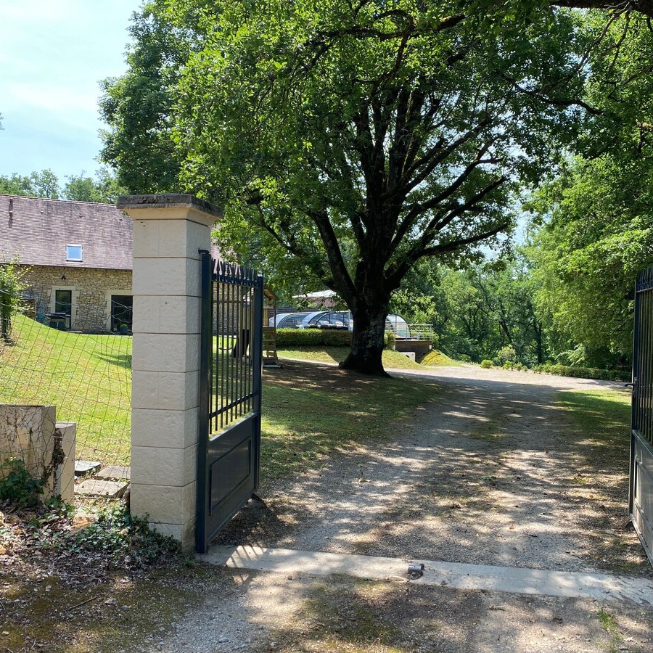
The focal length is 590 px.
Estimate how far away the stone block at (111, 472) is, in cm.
618.0
